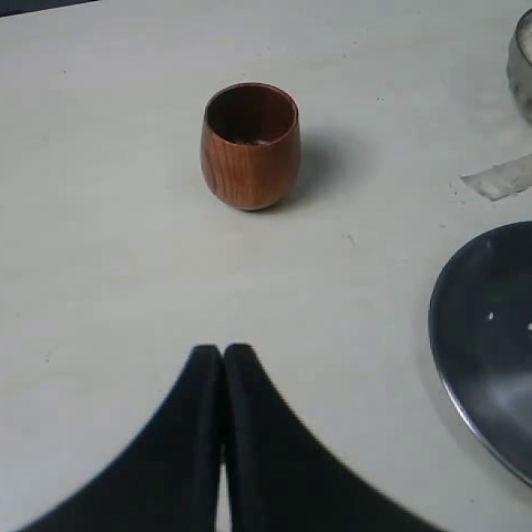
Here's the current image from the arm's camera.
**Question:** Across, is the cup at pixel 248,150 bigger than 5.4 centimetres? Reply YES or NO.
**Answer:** YES

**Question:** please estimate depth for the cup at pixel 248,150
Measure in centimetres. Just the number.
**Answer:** 36.1

